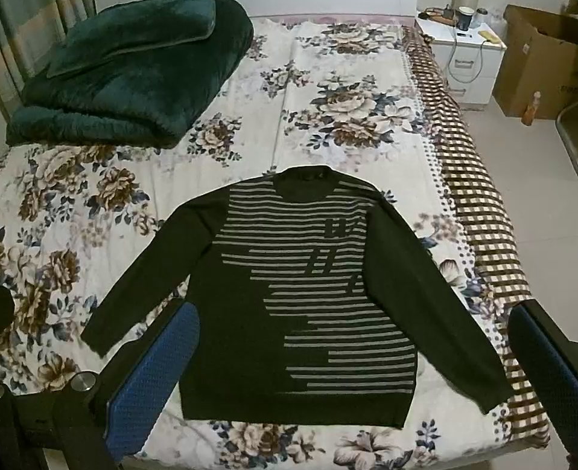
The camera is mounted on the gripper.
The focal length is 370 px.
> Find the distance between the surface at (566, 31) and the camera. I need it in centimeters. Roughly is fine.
roughly 149 cm
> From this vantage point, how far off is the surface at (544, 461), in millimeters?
roughly 803 mm
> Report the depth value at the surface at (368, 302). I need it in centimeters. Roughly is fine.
roughly 74 cm
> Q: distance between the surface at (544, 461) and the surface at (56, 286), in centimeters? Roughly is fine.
roughly 150 cm
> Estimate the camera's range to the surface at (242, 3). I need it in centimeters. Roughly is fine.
roughly 161 cm
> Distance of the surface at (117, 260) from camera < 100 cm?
yes
